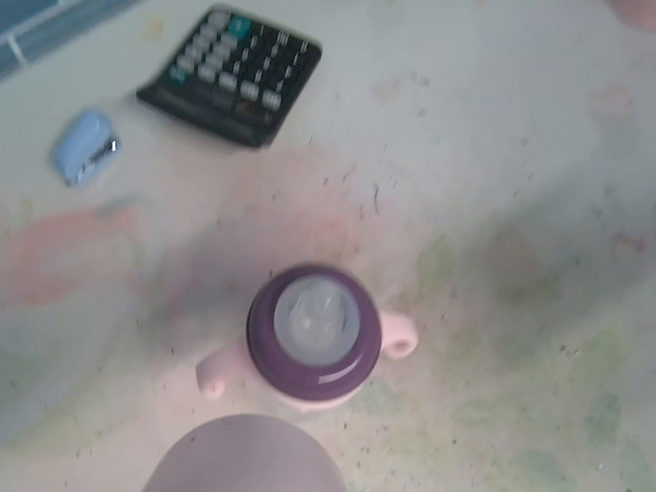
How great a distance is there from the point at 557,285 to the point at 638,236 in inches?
3.17

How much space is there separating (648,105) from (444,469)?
0.353 m

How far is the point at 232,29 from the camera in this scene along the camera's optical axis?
44.4 centimetres

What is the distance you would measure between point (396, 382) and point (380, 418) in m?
0.029

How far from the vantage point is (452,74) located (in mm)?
474

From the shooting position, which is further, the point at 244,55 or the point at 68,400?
the point at 244,55

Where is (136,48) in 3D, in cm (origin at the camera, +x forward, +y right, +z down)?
(45.2, -19.0, -17.8)

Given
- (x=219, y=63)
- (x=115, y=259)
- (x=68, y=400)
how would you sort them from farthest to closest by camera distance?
(x=219, y=63), (x=115, y=259), (x=68, y=400)

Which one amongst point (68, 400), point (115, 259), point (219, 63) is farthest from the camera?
point (219, 63)

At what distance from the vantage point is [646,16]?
1.674 feet

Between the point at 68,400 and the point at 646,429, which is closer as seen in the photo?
the point at 68,400

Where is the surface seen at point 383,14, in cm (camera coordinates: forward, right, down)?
(49.5, 4.5, -20.0)

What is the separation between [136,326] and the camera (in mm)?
342

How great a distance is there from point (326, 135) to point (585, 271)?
0.776 ft

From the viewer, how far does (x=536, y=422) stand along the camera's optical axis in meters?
0.357

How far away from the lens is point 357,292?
22.7cm

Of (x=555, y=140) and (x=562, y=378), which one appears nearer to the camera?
(x=562, y=378)

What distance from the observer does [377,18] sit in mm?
492

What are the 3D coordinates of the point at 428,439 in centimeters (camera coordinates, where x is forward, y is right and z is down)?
(34.0, 7.3, 13.7)

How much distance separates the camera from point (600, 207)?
0.436 m

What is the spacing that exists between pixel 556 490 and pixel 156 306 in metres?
0.327

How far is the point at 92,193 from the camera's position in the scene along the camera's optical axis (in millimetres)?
384

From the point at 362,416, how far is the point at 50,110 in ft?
1.264
